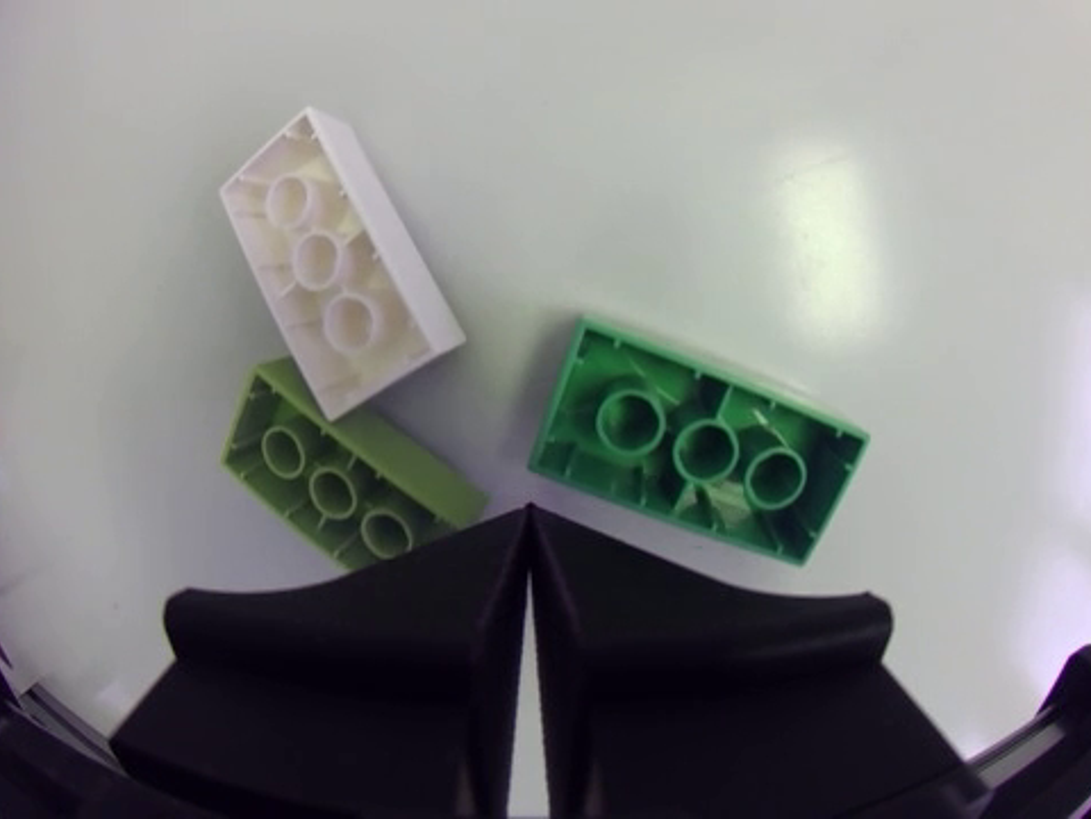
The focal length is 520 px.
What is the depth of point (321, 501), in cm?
11.3
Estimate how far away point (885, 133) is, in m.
0.093
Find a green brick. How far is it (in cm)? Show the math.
Position in the image: (671, 435)
Edges: (671, 521), (726, 374)
Span in the image = √((726 − 671)² + (521 − 374)²) = 157 px
True span ≈ 3.3 cm
Distance = focal length × true span ÷ span in the image = 520 × 3.3 ÷ 157 = 10.9 cm
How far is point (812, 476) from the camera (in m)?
0.106
